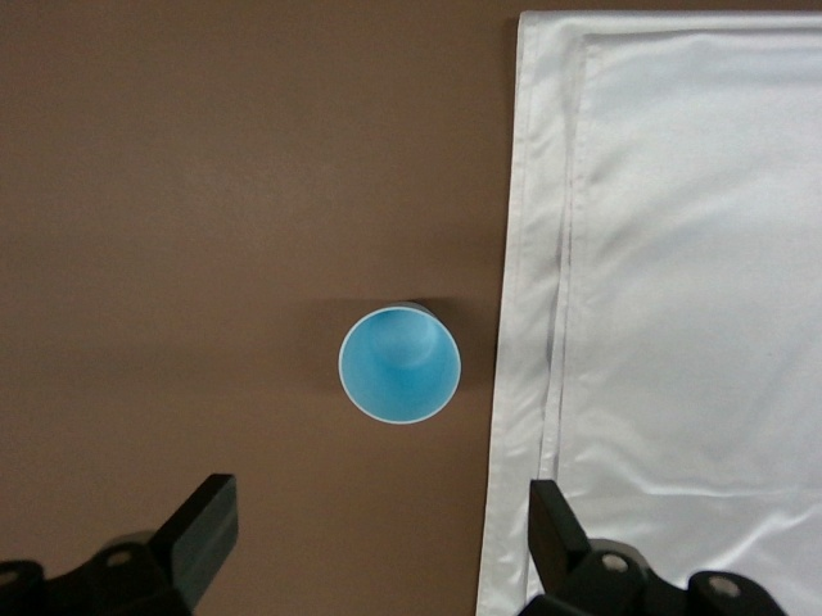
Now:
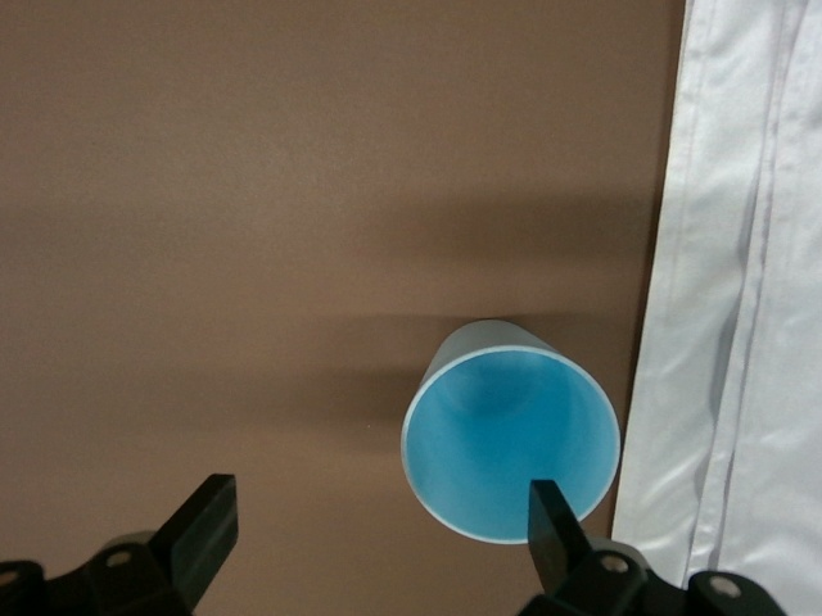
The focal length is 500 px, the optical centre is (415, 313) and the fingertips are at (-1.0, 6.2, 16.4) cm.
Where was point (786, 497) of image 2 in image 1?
[598, 416]
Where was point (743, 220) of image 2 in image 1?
[557, 238]
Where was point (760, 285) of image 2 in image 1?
[569, 278]
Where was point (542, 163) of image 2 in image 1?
[434, 201]
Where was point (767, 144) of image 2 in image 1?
[567, 193]
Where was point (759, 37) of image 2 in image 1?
[558, 131]
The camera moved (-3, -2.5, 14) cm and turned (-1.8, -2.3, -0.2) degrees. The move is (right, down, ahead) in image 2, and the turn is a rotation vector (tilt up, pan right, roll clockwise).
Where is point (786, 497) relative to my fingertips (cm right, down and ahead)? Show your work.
In image 1: (598, 416)
Lens distortion: small
With the camera's turn undone = (598, 416) rotated by (1.8, 2.3, 0.2) degrees = (620, 402)
Shift in x = 620 - 786 = -166 px
Pixels from centre = 620 - 415 = 205 px
Depth = (focal length × move right - pixels from centre × move ahead) / shift = (500 × (-3) - 205 × 14) / (-166) = (-1500 - 2870) / (-166) = -4370 / (-166) = 26.3 cm
Right of the camera ≈ 19.8 cm
Down from the camera ≈ 9.8 cm
From the fingertips = (right, down, depth) - fingertips = (19.8, 9.8, 26.3) - (-1.0, 6.2, 16.4) = (20.8, 3.6, 9.9) cm
If I closed now, would that point be between the fingertips? no
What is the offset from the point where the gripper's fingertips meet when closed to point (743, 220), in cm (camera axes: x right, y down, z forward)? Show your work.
In image 1: (557, 238)
Lens distortion: small
With the camera's turn undone = (557, 238) rotated by (1.8, 2.3, 0.2) degrees = (580, 221)
Shift in x = 580 - 743 = -163 px
Pixels from centre = 580 - 415 = 165 px
Depth = (focal length × move right - pixels from centre × move ahead) / shift = (500 × (-3) - 165 × 14) / (-163) = (-1500 - 2310) / (-163) = -3810 / (-163) = 23.4 cm
Right of the camera ≈ 15.6 cm
Down from the camera ≈ -4.4 cm
From the fingertips = (right, down, depth) - fingertips = (15.6, -4.4, 23.4) - (-1.0, 6.2, 16.4) = (16.6, -10.6, 7.0) cm
If I closed now, would that point be between the fingertips? no
